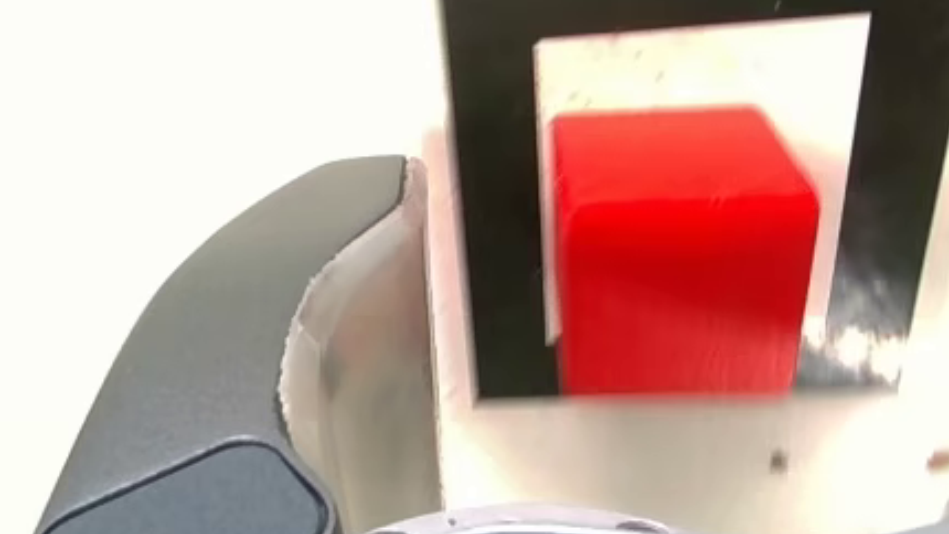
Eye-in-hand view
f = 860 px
Question: The red cube at (x=683, y=206) — how wide is it in reality? I need it in millimeters.
Answer: approximately 41 millimetres

